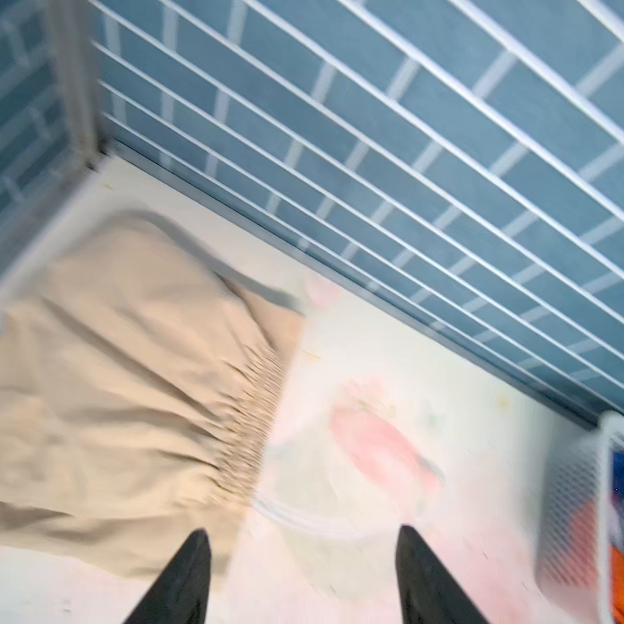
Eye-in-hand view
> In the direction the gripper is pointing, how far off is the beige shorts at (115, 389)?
0.239 m
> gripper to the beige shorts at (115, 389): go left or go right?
left
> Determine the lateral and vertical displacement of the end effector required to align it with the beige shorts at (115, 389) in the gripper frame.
0.186 m to the left and 0.117 m down
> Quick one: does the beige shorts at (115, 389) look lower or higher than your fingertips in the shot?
higher
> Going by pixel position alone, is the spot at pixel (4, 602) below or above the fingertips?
below
